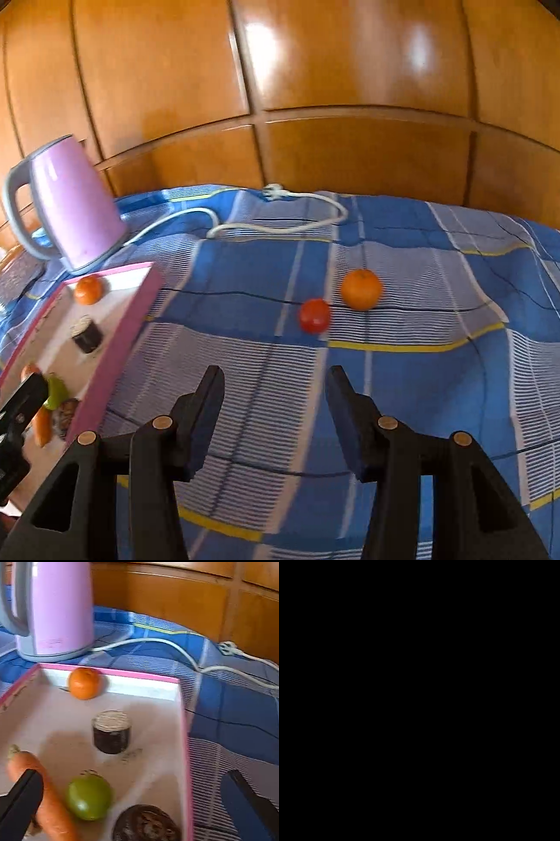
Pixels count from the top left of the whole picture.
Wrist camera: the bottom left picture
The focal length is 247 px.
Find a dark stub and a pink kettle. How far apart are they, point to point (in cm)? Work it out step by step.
Dark stub: pixel (112, 731), depth ≈ 21.0 cm
Pink kettle: pixel (50, 584), depth ≈ 31.8 cm
Gap in the image plane ≈ 22.4 cm
Depth gap = 31.8 - 21.0 = 10.8 cm
Total distance = √(gap in the image plane² + depth gap²) = √(22.4² + 10.8²) = 24.9 cm
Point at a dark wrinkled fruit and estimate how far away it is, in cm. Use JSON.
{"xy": [146, 833], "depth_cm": 13.5}
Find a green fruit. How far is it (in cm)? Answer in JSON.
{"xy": [89, 797], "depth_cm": 15.1}
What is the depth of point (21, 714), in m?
0.256
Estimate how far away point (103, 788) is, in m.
0.159
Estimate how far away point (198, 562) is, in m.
0.438
